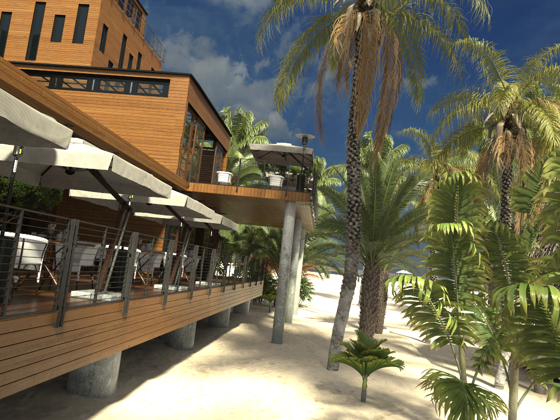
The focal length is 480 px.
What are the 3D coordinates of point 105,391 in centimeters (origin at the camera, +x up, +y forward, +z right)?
(-320, 814, -293)

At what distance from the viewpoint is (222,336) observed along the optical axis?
16.0m

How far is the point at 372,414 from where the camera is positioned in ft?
29.0

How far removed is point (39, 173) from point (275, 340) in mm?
10217

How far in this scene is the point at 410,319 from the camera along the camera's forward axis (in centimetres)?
631

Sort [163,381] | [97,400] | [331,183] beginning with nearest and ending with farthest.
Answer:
[97,400]
[163,381]
[331,183]

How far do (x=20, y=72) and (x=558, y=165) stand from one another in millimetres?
7388

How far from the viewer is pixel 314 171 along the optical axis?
17.4 m

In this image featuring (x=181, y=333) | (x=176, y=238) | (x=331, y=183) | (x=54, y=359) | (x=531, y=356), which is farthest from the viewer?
(x=331, y=183)

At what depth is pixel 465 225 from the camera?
18.8 ft

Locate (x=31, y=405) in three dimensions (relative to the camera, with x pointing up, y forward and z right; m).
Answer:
(-3.12, 7.38, -3.78)

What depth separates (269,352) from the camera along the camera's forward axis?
566 inches

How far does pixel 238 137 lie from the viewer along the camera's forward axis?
4249cm

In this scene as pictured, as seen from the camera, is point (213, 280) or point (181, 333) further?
point (213, 280)

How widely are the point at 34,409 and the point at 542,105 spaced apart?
1407 cm

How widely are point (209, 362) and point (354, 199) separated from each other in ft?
18.4

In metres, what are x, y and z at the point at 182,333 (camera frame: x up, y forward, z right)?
(-3.62, 13.19, -2.66)

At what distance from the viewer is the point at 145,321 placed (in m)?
7.79

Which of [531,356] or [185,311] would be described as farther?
[185,311]

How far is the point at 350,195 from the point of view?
1307 cm

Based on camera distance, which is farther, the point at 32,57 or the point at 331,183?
the point at 331,183

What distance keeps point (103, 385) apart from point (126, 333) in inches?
67.3

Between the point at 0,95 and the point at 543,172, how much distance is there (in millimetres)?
4503
